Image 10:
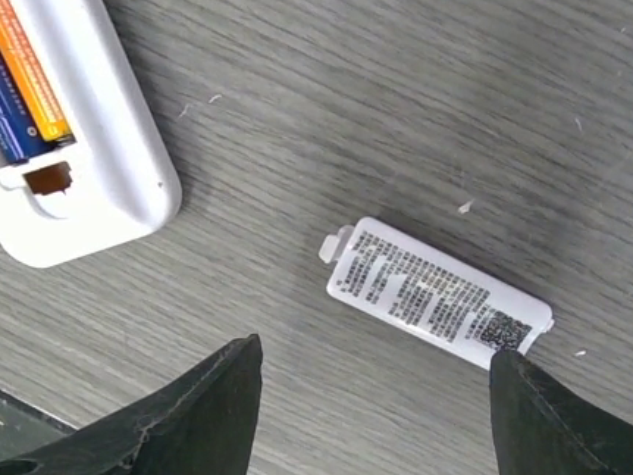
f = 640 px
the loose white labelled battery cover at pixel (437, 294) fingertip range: 28 millimeters
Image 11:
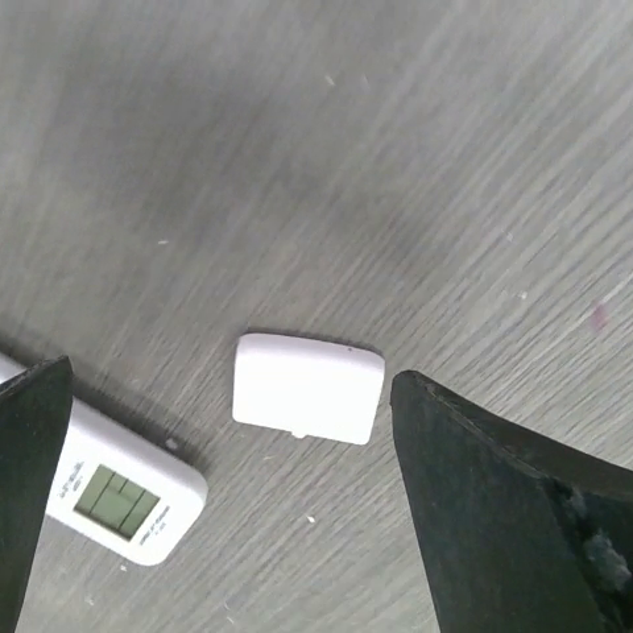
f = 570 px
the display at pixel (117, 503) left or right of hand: left
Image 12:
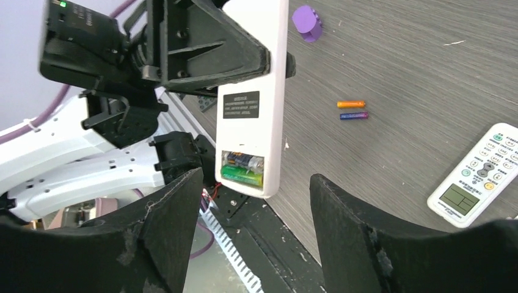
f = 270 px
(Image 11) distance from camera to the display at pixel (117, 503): 212 millimeters
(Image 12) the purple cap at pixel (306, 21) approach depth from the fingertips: 403 millimeters
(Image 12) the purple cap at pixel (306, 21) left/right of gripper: right
